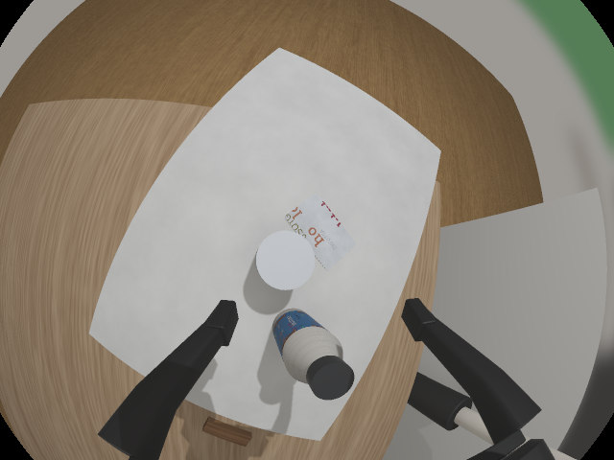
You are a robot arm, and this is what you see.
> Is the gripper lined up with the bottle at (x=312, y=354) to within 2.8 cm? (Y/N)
N
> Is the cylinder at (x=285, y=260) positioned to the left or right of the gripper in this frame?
left
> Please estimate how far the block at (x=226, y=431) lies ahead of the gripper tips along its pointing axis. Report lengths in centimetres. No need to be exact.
approx. 2 cm
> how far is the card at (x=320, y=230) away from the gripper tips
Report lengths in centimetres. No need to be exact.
approx. 18 cm
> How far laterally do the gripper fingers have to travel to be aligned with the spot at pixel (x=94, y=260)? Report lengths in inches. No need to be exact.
left: 11 in
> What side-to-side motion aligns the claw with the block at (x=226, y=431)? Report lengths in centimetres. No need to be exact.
left: 11 cm
